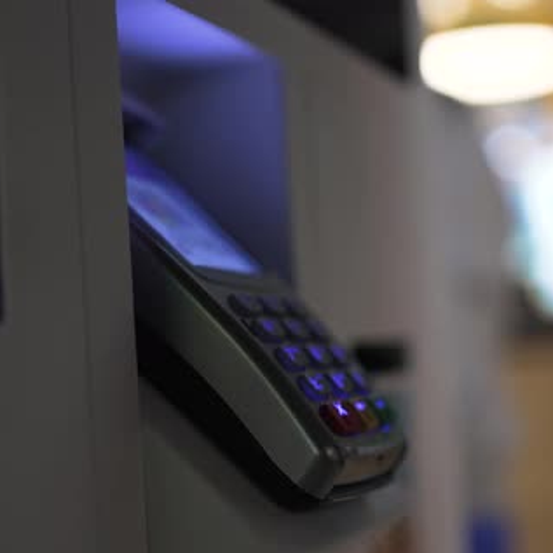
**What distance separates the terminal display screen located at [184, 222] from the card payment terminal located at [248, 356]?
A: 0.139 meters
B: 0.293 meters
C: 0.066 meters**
C

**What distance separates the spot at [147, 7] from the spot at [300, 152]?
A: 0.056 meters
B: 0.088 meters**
B

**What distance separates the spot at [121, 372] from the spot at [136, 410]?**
0.014 meters

